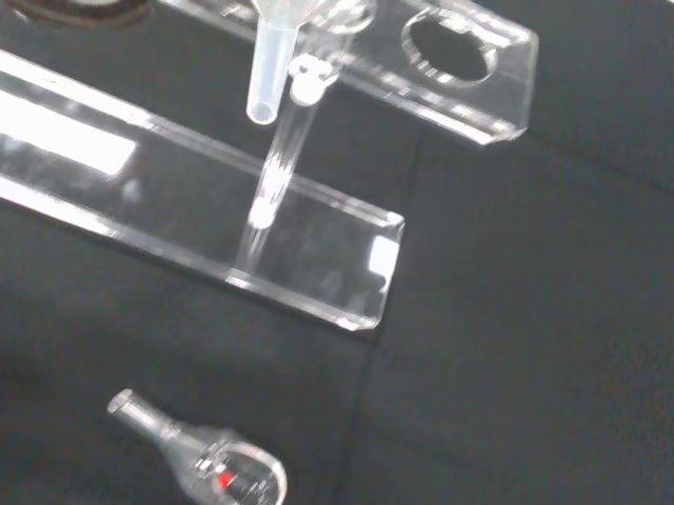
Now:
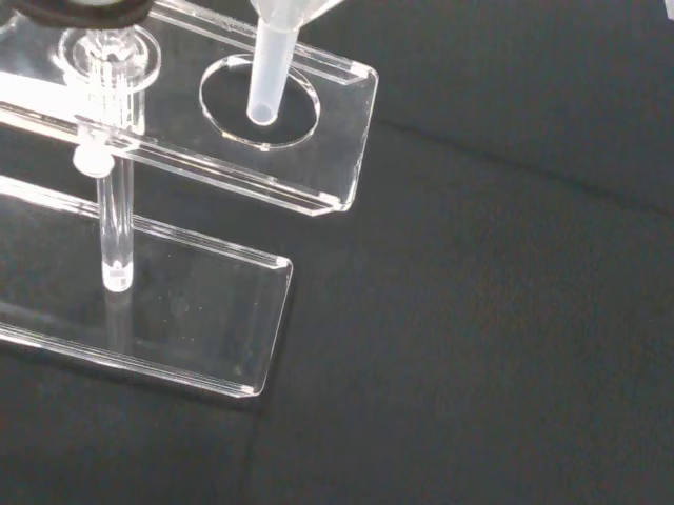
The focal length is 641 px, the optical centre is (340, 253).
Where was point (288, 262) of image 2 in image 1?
[400, 219]
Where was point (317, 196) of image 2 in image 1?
[492, 126]
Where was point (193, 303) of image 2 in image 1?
[318, 245]
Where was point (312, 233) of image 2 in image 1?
[419, 199]
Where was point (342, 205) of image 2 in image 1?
[515, 135]
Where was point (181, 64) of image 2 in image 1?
[384, 13]
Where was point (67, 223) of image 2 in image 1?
[215, 166]
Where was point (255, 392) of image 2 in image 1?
[371, 327]
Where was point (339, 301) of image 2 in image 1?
[442, 260]
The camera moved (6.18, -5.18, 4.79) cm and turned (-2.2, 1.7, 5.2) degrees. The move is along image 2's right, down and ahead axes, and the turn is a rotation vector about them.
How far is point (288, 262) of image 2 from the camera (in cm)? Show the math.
Same point in image 1: (400, 219)
Lens distortion: small
Without the rotation = (400, 219) rotated by (2.2, -1.7, -5.2) degrees = (377, 190)
Shift in x = 377 − 288 = 89 px
Pixels from centre = 377 − 340 = 37 px
Depth = (focal length × move right − pixels from centre × move ahead) / shift = (641 × 6.18 − 37 × 4.79) / 89 = (3961.38 − 177.23) / 89 = 3784.15 / 89 = 42.5 cm
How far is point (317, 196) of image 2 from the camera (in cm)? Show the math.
Same point in image 1: (492, 126)
Lens distortion: small
Without the rotation = (492, 126) rotated by (2.2, -1.7, -5.2) degrees = (460, 89)
Shift in x = 460 − 317 = 143 px
Pixels from centre = 460 − 340 = 120 px
Depth = (focal length × move right − pixels from centre × move ahead) / shift = (641 × 6.18 − 120 × 4.79) / 143 = (3961.38 − 574.8) / 143 = 3386.58 / 143 = 23.7 cm
